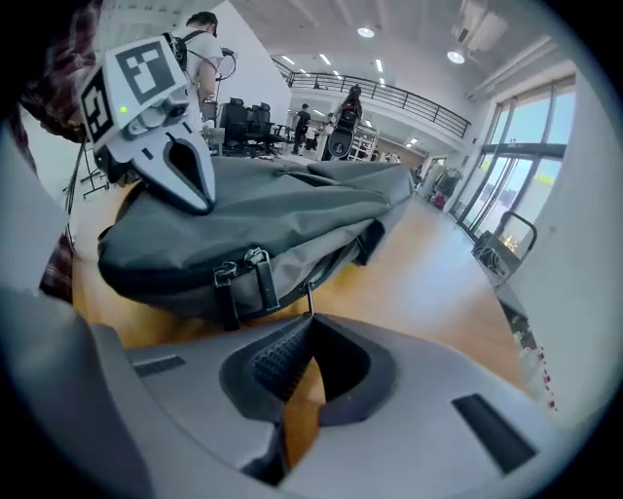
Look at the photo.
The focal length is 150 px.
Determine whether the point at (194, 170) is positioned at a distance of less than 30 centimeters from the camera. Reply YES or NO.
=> YES.
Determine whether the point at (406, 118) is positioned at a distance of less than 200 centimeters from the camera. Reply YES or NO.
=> NO.
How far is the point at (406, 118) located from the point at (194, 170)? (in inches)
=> Just about 271.7 inches.
